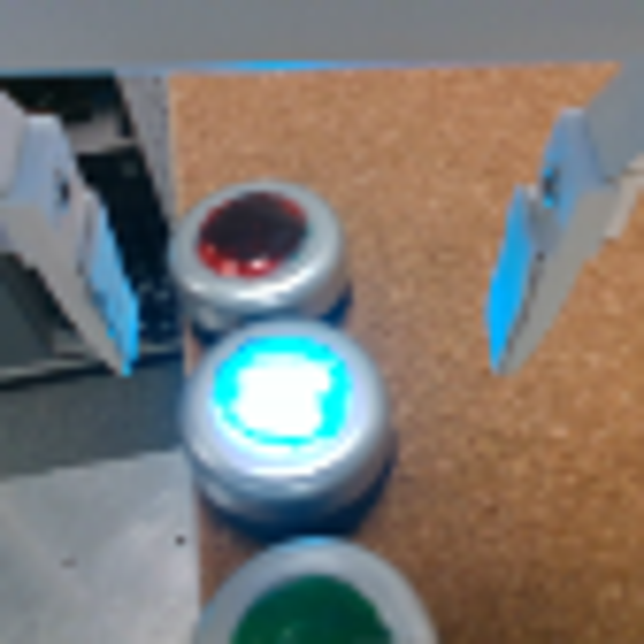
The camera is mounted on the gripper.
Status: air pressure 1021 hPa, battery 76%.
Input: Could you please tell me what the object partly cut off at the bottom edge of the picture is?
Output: A green button
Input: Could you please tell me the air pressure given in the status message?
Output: The air pressure is given as 1021 hPa.
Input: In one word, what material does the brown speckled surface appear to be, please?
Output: Cork
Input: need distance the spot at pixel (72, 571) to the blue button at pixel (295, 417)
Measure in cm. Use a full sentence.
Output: The direct distance between the spot at pixel (72, 571) and the blue button at pixel (295, 417) works out to 58.4 cm.
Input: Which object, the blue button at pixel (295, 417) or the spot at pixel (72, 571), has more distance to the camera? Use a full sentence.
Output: In terms of distance to the camera, between the blue button at pixel (295, 417) and the spot at pixel (72, 571) the larger belongs to the spot at pixel (72, 571).
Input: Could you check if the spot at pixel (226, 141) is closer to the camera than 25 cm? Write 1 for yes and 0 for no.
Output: 0
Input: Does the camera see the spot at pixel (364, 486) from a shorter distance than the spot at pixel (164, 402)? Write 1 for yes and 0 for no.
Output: 1
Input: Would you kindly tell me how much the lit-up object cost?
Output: I'm afraid I can't tell its price from the photo.
